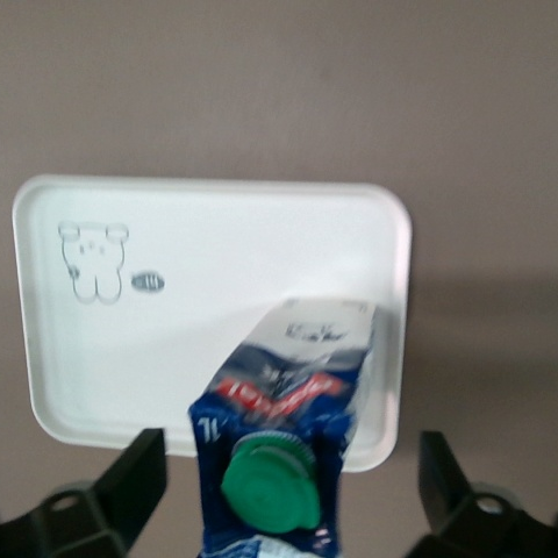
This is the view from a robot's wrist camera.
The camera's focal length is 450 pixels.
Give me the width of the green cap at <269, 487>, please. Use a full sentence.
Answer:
The real-world width of the green cap at <269, 487> is close to 3.5 cm.
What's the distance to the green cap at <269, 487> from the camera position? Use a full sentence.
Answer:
The estimated depth of the green cap at <269, 487> from the camera is 16.0 cm.
